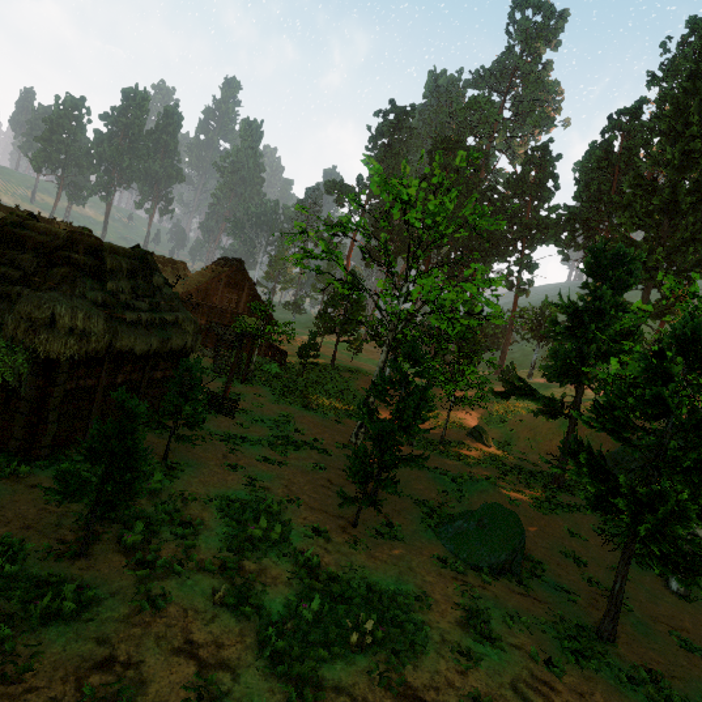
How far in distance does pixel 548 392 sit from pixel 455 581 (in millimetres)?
32171

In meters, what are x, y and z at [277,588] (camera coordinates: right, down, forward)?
(-1.67, 5.50, 9.88)

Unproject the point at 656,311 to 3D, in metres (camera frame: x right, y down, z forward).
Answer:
(28.97, -3.70, 38.43)

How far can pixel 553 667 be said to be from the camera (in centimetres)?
951

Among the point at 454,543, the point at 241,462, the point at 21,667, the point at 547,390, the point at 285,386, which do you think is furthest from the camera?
the point at 547,390

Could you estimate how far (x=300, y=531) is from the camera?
12.5 m

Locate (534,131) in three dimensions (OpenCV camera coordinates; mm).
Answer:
(28919, -34597, 64104)

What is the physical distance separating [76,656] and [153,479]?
5643 millimetres

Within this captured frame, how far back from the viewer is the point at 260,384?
88.6ft

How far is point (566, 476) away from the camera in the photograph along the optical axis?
25009mm

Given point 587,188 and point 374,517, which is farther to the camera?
point 587,188

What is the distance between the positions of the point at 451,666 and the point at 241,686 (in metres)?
4.37

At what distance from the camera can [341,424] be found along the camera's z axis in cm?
2361

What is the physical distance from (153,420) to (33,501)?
3796 mm

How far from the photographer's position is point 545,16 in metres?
66.8

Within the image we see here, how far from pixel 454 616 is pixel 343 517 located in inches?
184

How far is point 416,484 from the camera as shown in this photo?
18140 millimetres

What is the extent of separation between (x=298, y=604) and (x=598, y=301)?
64.4ft

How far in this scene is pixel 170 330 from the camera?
1582cm

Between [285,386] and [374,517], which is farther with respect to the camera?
[285,386]

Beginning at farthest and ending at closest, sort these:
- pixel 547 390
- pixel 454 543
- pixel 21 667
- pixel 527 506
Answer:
pixel 547 390
pixel 527 506
pixel 454 543
pixel 21 667

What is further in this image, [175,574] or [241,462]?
[241,462]

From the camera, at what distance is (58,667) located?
688 cm
